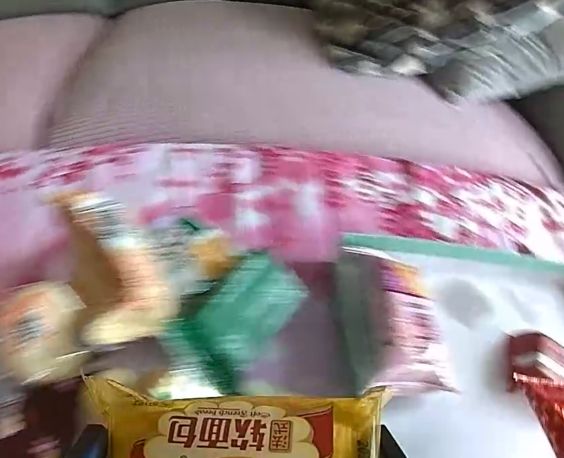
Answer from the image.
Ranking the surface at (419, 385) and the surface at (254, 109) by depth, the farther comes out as the surface at (254, 109).
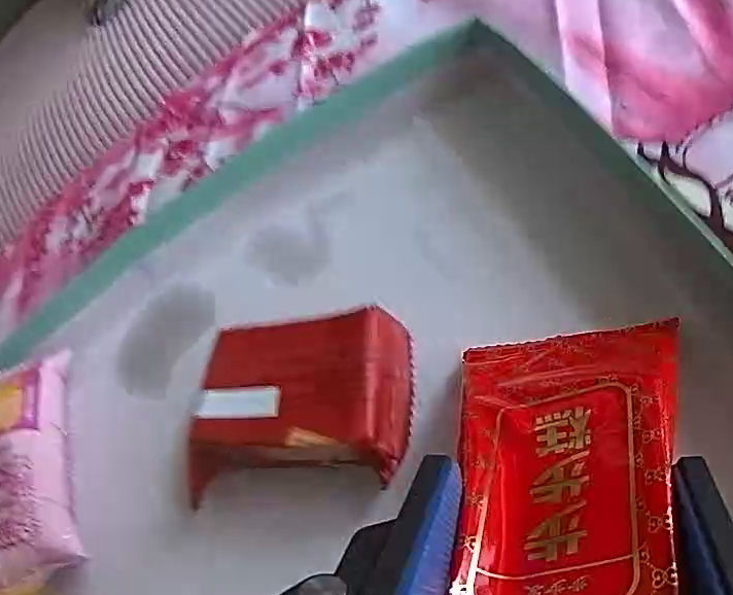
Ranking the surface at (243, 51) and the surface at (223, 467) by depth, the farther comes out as the surface at (243, 51).
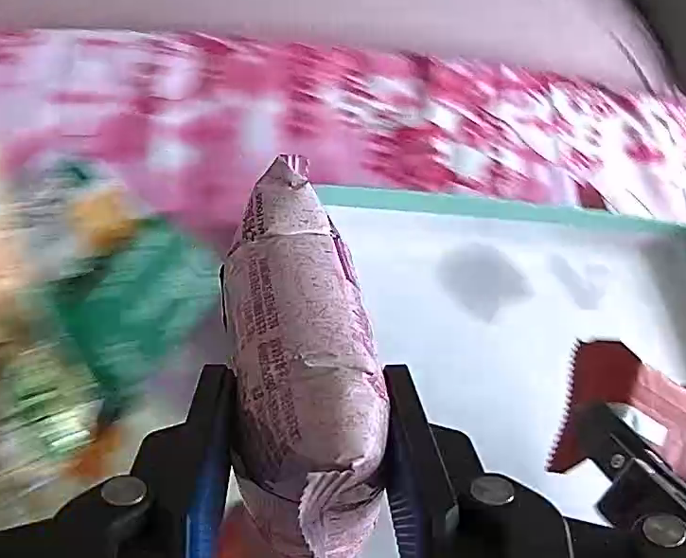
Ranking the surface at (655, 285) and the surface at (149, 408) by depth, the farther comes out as the surface at (655, 285).
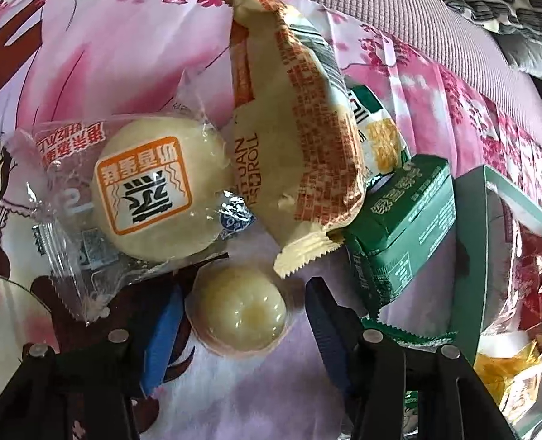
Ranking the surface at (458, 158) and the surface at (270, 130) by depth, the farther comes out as the surface at (458, 158).
